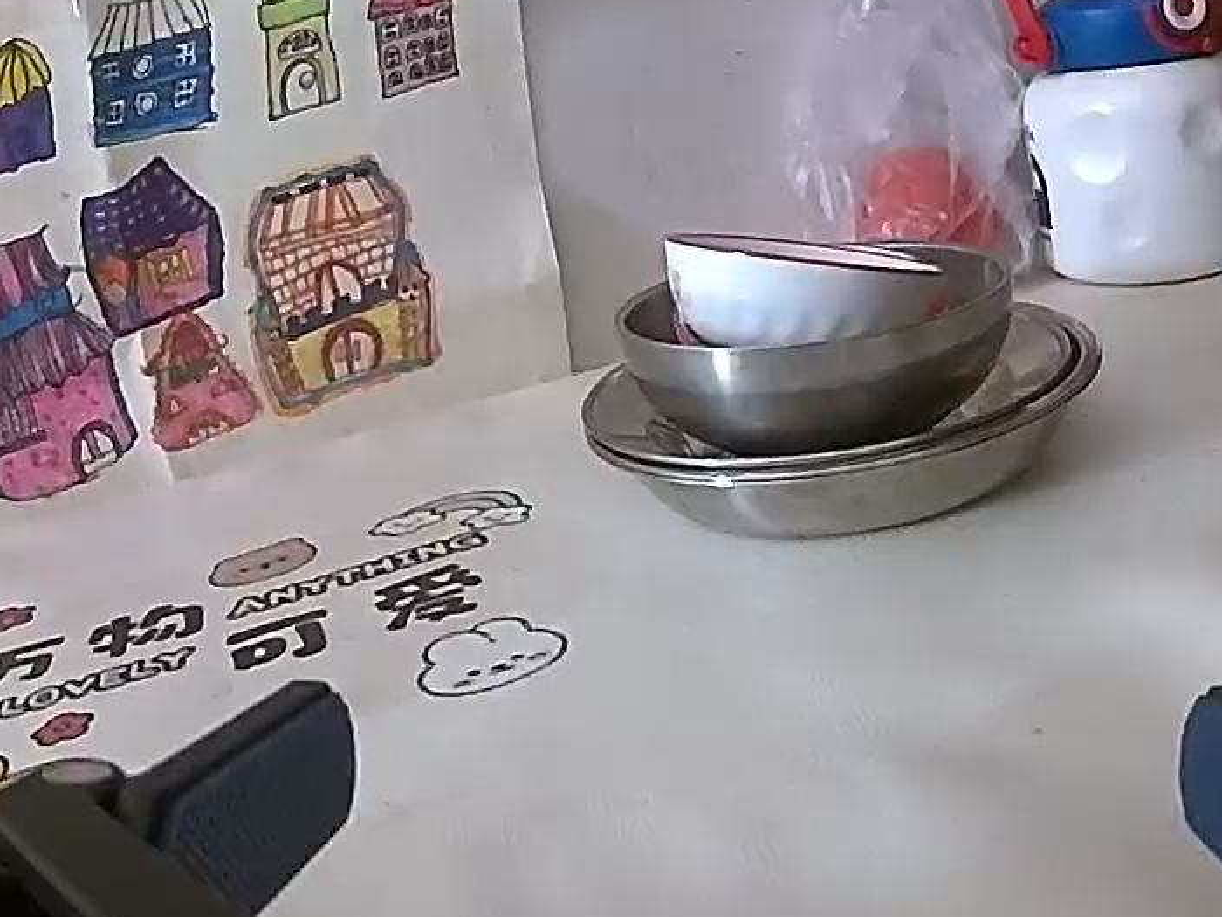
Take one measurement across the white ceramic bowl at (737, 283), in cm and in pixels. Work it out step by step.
Physical size ≈ 8.2 cm
Edge pixels: (672, 290), (945, 290)
Size in the image = 945 - 672 = 273 px
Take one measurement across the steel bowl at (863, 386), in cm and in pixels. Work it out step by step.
Physical size ≈ 11.1 cm
Edge pixels: (638, 385), (1007, 328)
Size in the image = √((1007 - 638)² + (385 - 328)²) = 373 px
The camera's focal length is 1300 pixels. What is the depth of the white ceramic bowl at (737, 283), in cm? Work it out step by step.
Distance from the camera = focal length × physical size / size in the image = 1300 × 8.2 / 273 = 39.0 cm
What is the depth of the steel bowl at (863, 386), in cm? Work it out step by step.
Distance from the camera = focal length × physical size / size in the image = 1300 × 11.1 / 373 = 38.7 cm
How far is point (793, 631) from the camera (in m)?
0.324
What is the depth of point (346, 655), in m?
0.346
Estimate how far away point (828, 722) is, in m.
0.282
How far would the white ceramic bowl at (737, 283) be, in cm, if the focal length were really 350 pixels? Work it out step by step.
Distance from the camera = focal length × physical size / size in the image = 350 × 8.2 / 273 = 10.5 cm
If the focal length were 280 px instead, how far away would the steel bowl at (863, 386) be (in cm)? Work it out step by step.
Distance from the camera = focal length × physical size / size in the image = 280 × 11.1 / 373 = 8.3 cm
